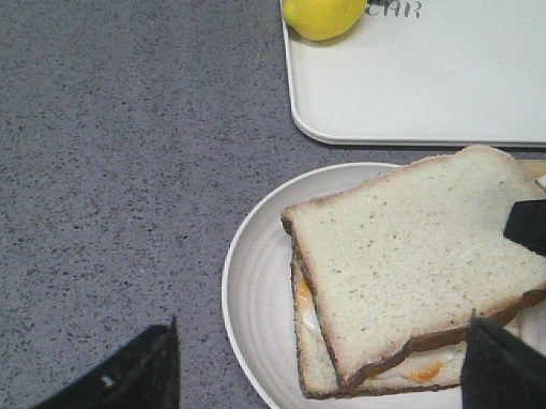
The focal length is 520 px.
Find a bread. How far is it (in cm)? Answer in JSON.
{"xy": [405, 252], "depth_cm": 28.9}
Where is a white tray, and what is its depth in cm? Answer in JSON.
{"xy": [448, 72], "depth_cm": 47.9}
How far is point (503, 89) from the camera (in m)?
0.475
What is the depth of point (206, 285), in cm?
32.4
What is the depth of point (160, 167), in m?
0.374
